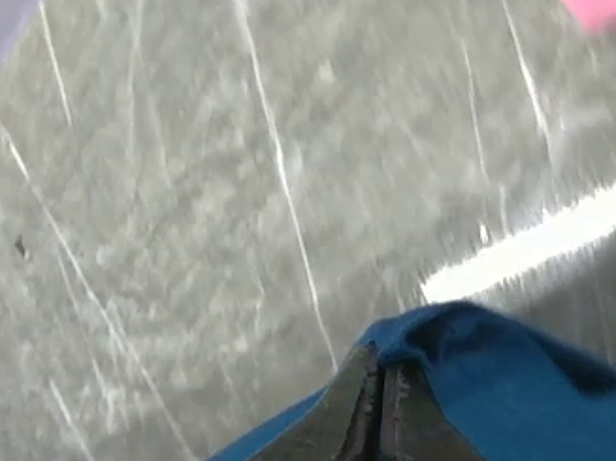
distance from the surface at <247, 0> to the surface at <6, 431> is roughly 40.6cm
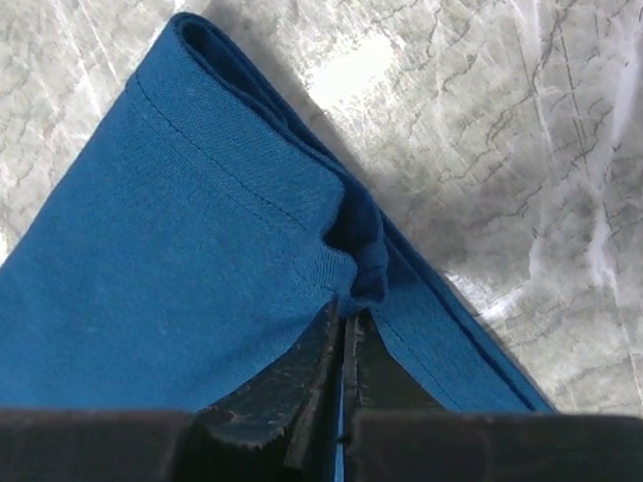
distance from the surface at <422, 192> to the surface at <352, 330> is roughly 4.5cm
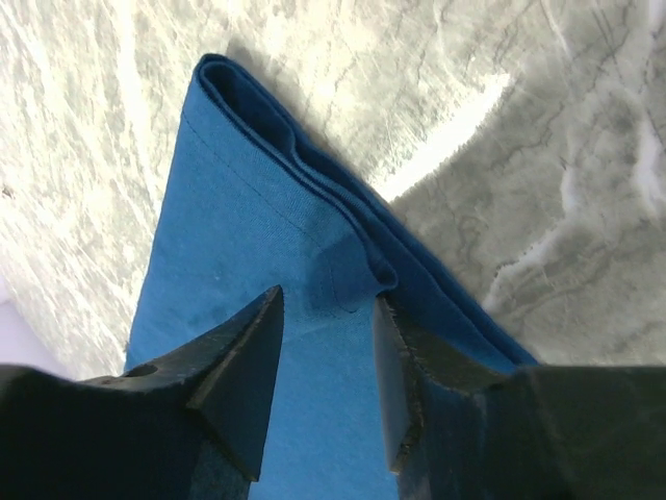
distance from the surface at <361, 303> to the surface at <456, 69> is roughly 8.5cm
